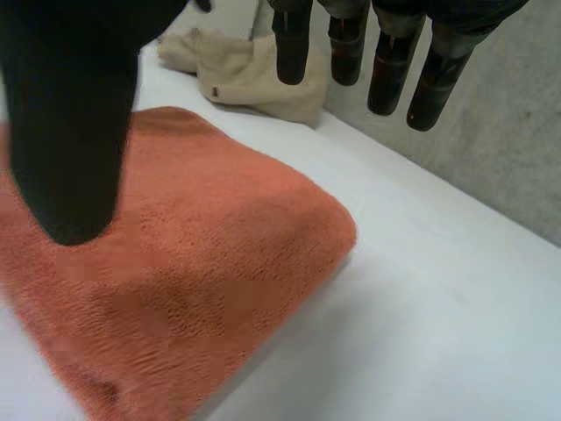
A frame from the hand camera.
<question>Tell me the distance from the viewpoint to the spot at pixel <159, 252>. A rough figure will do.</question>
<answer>approximately 18 cm</answer>
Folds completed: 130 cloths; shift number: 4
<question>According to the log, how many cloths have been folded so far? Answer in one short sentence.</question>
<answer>So far, 130 cloths have been folded.</answer>
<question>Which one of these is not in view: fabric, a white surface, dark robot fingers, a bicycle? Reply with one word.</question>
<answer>Bicycle</answer>
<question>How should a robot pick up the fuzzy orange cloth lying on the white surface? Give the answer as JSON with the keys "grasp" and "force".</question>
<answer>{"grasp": "pinch an edge or corner and lift", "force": "gentle"}</answer>
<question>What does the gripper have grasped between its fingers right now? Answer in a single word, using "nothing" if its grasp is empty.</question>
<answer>Nothing</answer>
